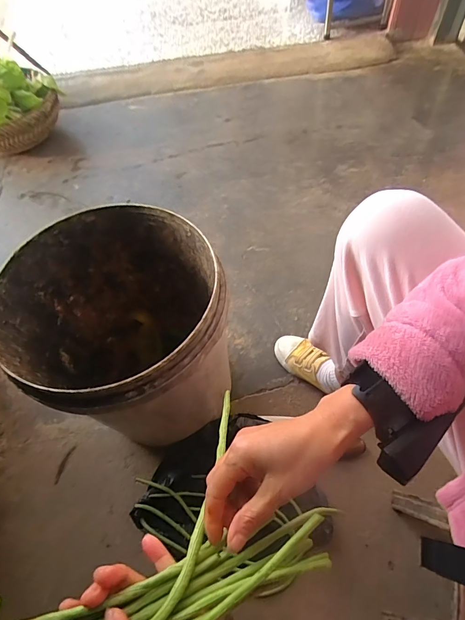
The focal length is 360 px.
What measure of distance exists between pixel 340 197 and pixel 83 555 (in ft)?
3.845

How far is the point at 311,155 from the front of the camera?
1.375 m

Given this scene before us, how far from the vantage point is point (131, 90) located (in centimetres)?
235.5

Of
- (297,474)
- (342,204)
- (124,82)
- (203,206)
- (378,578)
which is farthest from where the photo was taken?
(124,82)

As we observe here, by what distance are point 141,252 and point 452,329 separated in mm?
574

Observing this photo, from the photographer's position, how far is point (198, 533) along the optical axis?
0.275 m

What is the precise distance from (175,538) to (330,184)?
3.603 ft

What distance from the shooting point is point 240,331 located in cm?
90.3

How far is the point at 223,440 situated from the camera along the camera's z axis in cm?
36.9

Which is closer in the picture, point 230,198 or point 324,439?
point 324,439

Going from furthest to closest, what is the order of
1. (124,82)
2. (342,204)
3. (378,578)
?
(124,82) → (342,204) → (378,578)

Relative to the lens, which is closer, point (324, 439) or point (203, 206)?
point (324, 439)

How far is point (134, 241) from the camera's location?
27.65 inches

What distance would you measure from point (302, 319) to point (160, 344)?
354 mm

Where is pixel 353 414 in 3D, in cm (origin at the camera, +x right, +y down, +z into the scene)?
(9.8, 8.4, 27.6)

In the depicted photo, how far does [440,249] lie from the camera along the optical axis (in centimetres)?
37.0

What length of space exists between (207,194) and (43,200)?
0.665 meters

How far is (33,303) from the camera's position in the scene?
0.655 meters

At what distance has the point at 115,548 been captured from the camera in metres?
0.704

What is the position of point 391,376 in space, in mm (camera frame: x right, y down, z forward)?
(126, 52, 271)

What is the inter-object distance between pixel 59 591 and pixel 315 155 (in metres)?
1.443

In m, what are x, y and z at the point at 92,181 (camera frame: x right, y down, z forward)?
(-0.544, -0.495, 1.564)

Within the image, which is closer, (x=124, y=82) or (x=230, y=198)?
(x=230, y=198)
